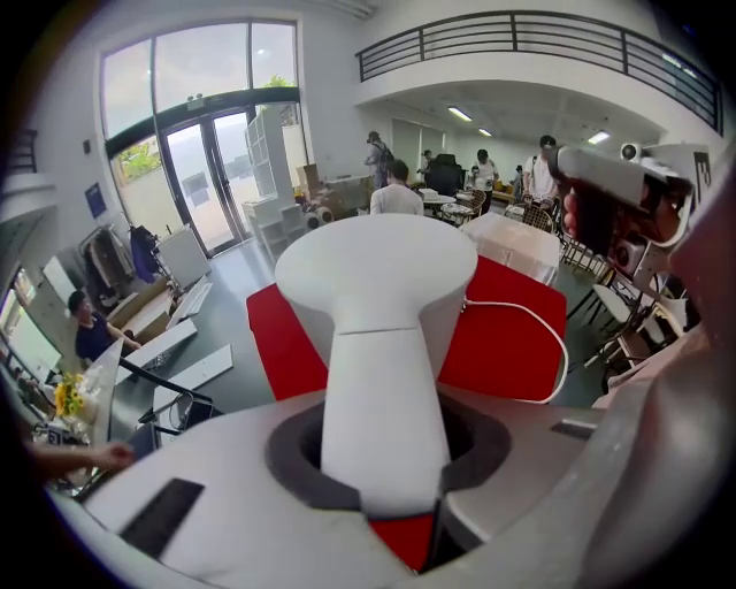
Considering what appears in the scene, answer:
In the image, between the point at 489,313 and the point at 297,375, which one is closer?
the point at 297,375

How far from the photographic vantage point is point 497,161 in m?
3.774

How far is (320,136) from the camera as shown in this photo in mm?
2229

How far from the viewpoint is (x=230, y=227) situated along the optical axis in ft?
7.154

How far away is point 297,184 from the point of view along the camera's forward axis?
260.4 centimetres

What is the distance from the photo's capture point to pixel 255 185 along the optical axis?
2.174 m

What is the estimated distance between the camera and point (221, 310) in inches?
50.64

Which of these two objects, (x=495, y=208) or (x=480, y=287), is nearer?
(x=480, y=287)

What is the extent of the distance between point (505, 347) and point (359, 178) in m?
3.476

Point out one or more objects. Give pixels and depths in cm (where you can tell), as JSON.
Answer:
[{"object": "table", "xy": [507, 335], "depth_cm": 28.5}, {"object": "kettle", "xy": [380, 269]}]

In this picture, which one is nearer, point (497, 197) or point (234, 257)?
point (234, 257)

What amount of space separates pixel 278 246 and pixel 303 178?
52.98 inches

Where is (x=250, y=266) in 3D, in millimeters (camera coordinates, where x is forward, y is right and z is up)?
(1902, -1616, 305)

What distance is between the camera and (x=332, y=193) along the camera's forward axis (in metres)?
2.520

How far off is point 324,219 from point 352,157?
154.5 centimetres

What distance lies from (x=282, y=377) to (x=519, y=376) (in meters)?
0.398

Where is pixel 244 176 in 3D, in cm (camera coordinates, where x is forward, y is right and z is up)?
(198.4, -204.1, 174.7)

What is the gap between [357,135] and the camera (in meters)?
2.597
